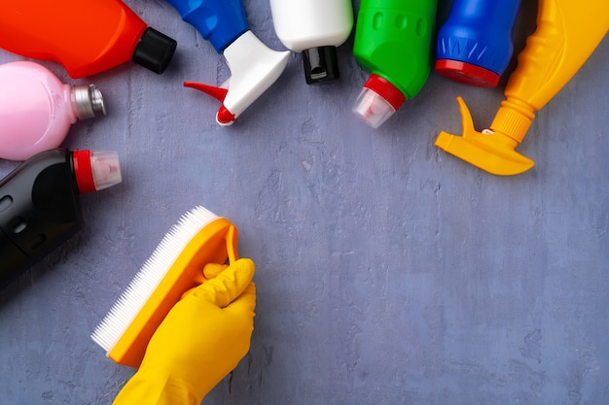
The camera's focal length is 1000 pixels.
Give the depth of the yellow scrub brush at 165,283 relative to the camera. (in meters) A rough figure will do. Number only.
0.92
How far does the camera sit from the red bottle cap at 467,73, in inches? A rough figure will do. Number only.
37
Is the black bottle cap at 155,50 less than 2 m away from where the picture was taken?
yes
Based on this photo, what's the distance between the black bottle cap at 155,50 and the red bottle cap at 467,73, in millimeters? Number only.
295
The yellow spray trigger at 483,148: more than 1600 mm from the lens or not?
no
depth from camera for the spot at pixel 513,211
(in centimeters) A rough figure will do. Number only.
98
